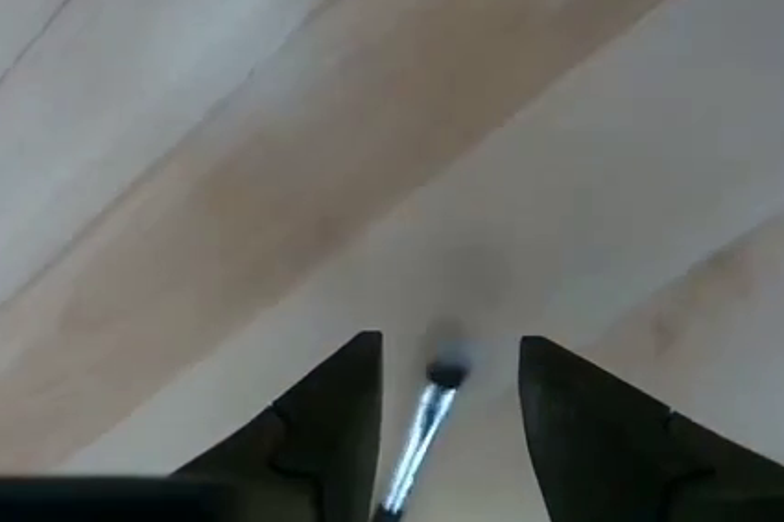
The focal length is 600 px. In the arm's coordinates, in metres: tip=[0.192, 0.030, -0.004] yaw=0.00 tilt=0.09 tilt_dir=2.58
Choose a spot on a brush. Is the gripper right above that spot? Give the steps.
Brush: pixel (425, 428)
Where the gripper would land: (454, 330)
Offset right in the image ≈ -0.005 m
Offset up in the image ≈ -0.023 m
Image right, in the arm's axes = (cos(yaw), sin(yaw)) = (cos(0.00), sin(0.00)) = (1.000, 0.000)
Image up, in the arm's axes = (-sin(yaw), cos(yaw)) = (0.000, 1.000)
Move = offset right × image right + offset up × image up = -0.005 × (1.000, 0.000) + (-0.023) × (0.000, 1.000) = (-0.005, -0.023) m
Goal = tip + move = (0.192, 0.030) + (-0.005, -0.023) = (0.187, 0.007) m
Distance to move = √((-0.005)² + (-0.023)²) = 0.024 m
Lined up (within 0.02 m)? 0.024 ≥ 0.02, so no
